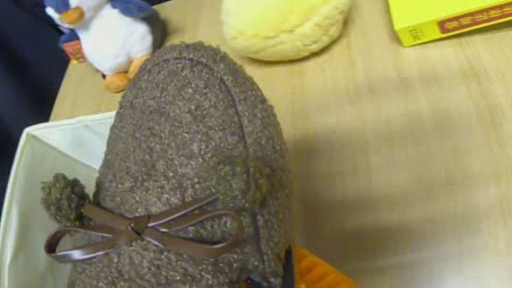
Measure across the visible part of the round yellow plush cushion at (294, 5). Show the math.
Actual size ≈ 16.3 cm
Endpoints: (220, 5), (352, 5)
Apparent size = 352 - 220 = 132 px
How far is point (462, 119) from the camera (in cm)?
37.6
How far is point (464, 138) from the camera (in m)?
0.364
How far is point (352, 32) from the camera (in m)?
0.492
